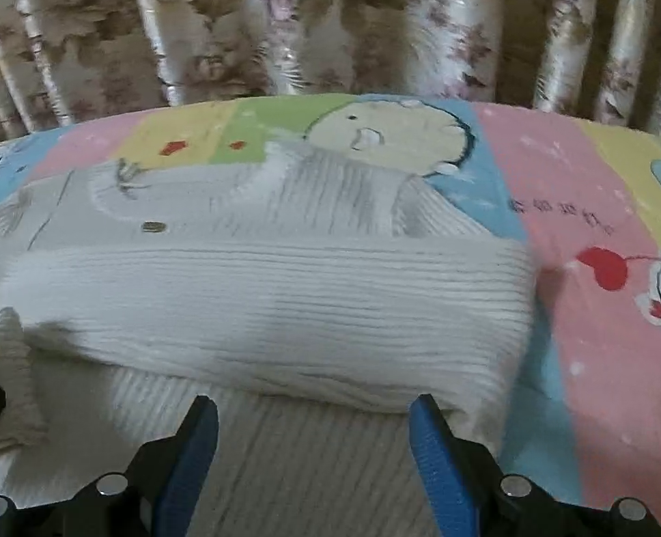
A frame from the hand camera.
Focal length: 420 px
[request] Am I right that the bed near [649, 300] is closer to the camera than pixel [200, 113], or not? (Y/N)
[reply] Y
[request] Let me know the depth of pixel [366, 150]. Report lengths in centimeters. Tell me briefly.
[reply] Maybe 32.3 cm.
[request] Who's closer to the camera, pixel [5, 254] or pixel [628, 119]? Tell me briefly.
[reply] Pixel [5, 254] is in front.
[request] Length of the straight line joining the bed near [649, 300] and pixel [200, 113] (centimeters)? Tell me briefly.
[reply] Around 41.8 cm.
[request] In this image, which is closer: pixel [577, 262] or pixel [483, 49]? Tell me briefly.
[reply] pixel [577, 262]
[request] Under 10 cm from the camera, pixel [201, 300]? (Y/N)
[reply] N
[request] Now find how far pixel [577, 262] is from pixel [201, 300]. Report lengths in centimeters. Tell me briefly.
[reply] Best guess: 22.3 cm.
